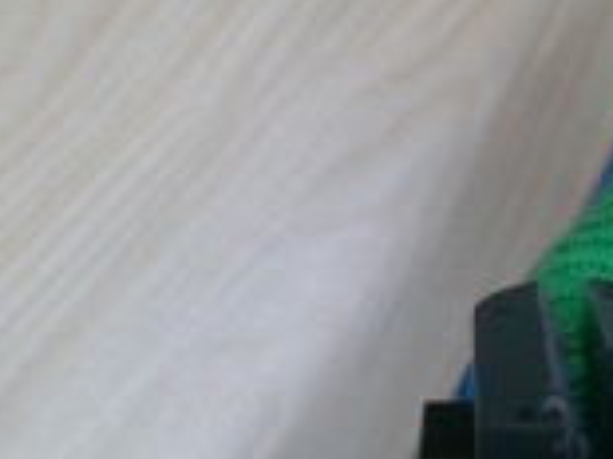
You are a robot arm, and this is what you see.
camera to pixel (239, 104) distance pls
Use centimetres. It's 27.7 centimeters away.
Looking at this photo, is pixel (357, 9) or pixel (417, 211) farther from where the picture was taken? Pixel (357, 9) lies farther out.
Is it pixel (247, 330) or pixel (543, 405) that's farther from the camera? Pixel (247, 330) is further away.
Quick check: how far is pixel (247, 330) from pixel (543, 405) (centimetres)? About 16.3 centimeters, straight-line.
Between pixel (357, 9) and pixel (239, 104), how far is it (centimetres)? That's roughly 5.8 centimeters.
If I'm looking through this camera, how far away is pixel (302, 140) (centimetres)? Pixel (302, 140) sits about 26.8 centimeters away.
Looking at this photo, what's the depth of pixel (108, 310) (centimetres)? Estimated at 23.6 centimeters.
